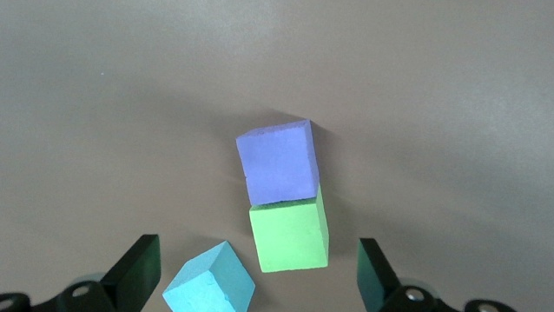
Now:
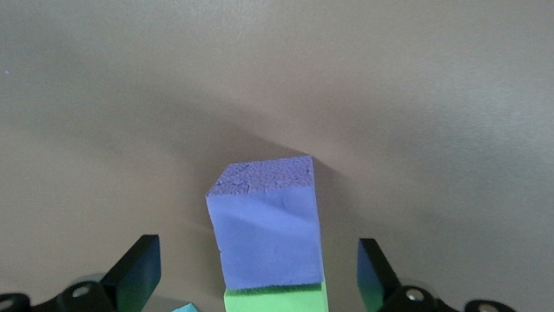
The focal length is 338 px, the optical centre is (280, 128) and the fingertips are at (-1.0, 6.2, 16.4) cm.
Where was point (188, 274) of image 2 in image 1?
[224, 216]
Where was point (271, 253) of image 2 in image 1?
[280, 176]
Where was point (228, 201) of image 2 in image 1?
[250, 140]
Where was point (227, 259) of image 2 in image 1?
[250, 182]
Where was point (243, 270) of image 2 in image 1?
[262, 190]
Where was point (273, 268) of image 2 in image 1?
[281, 187]
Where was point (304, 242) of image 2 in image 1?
[302, 167]
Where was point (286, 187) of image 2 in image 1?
[288, 130]
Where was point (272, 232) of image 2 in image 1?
[280, 160]
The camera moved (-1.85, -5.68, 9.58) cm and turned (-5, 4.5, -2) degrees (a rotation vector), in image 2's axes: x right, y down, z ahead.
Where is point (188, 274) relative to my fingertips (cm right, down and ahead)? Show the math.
In image 1: (224, 216)
Lens distortion: small
Corrected for the turn = (224, 216) rotated by (5, -4.5, 2) degrees = (195, 184)
Shift in y = 184 - 274 = -90 px
Pixels from centre = 184 - 128 = 56 px
Depth = (focal length * move down - pixels from centre * move ahead) / shift = (338 * (-5.68) - 56 * 9.58) / (-90) = (-1919.84 - 536.48) / (-90) = -2456.32 / (-90) = 27.3 cm
Right of the camera = (x - centre x) * depth / focal length = (188 - 280) * 27.3 / 338 = -7.4 cm
Down from the camera = (y - centre y) * depth / focal length = (274 - 128) * 27.3 / 338 = 11.8 cm
From the fingertips = (right, down, depth) - fingertips = (-7.4, 11.8, 27.3) - (-1.0, 6.2, 16.4) = (-6.4, 5.6, 10.9) cm
Between the fingers? no
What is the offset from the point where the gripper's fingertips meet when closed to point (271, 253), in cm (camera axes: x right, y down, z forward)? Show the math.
In image 1: (280, 176)
Lens distortion: small
Corrected for the turn = (280, 176) rotated by (5, -4.5, 2) degrees = (252, 146)
Shift in y = 146 - 253 = -107 px
Pixels from centre = 146 - 128 = 18 px
Depth = (focal length * move down - pixels from centre * move ahead) / shift = (338 * (-5.68) - 18 * 9.58) / (-107) = (-1919.84 - 172.44) / (-107) = -2092.28 / (-107) = 19.6 cm
Right of the camera = (x - centre x) * depth / focal length = (271 - 280) * 19.6 / 338 = -0.5 cm
Down from the camera = (y - centre y) * depth / focal length = (253 - 128) * 19.6 / 338 = 7.2 cm
From the fingertips = (right, down, depth) - fingertips = (-0.5, 7.2, 19.6) - (-1.0, 6.2, 16.4) = (0.5, 1.0, 3.2) cm
Between the fingers? no
